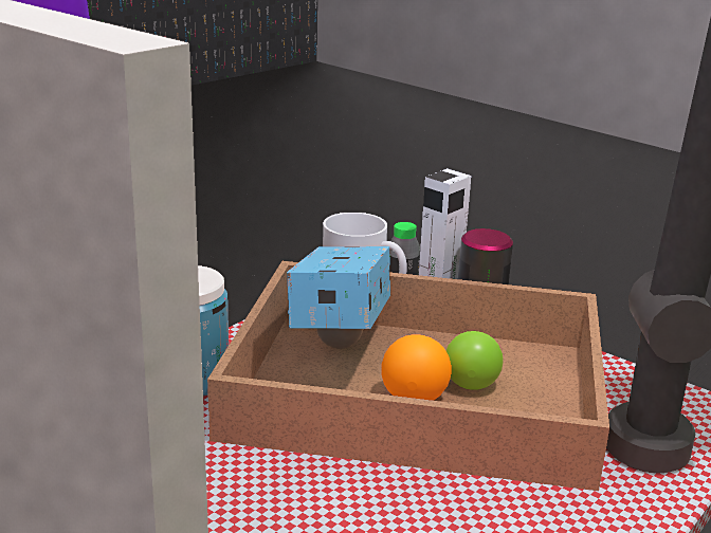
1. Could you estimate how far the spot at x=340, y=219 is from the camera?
132 centimeters
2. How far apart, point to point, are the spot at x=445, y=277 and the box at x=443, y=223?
8 centimeters
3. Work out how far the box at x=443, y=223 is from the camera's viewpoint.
121 centimeters
